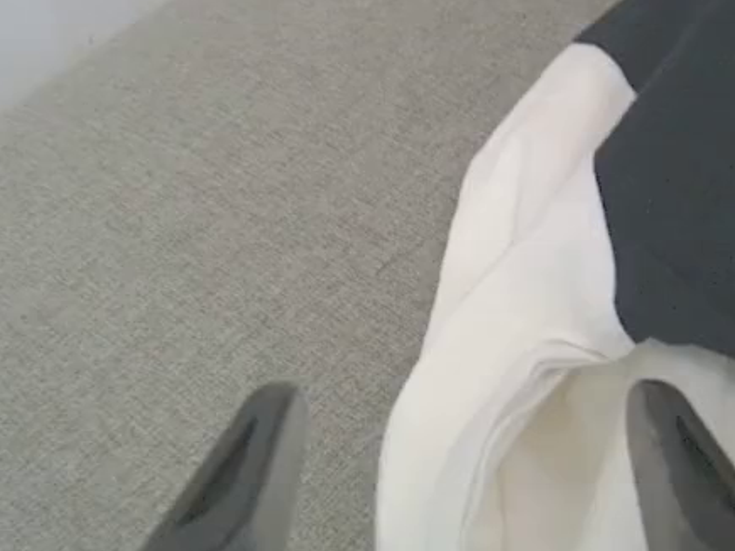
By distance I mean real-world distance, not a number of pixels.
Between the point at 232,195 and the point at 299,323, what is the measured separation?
64 mm

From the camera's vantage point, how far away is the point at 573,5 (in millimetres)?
316

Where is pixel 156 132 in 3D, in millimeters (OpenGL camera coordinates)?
(-77, 52, -321)

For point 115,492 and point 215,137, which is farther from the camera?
point 215,137

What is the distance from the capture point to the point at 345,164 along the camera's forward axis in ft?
0.93

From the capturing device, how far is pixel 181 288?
0.860ft

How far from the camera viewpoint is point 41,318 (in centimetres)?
26.9

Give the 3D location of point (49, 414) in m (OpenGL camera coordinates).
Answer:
(-0.086, -0.039, -0.242)

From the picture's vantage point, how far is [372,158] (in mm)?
282

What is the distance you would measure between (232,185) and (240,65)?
72mm

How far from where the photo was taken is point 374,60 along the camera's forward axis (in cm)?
32.0

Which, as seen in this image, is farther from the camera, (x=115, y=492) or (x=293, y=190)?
(x=293, y=190)

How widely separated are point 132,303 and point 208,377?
0.04 metres

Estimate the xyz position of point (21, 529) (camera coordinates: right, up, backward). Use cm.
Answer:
(-8.6, -6.4, -22.0)

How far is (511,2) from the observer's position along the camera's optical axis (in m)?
0.33

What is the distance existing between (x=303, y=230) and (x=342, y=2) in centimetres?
13.2

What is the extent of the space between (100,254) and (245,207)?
0.05 meters

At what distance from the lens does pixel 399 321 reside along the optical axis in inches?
9.24

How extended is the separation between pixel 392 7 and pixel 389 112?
0.07 meters

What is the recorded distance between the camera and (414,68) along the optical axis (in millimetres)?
310
